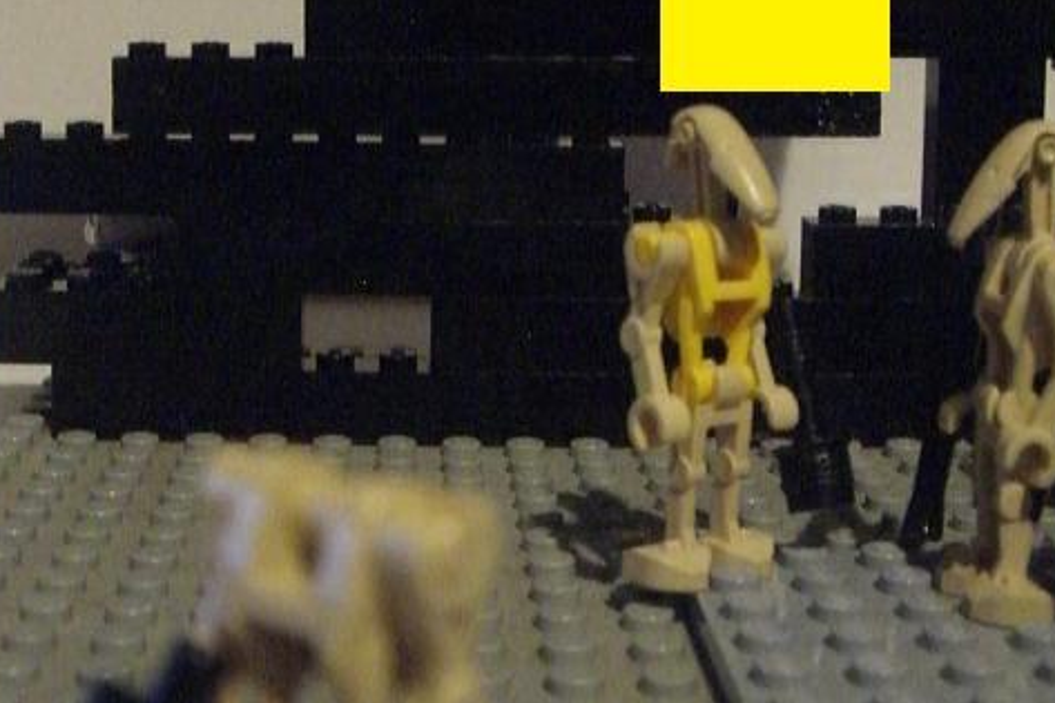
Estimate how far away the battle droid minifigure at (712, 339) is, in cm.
18.0
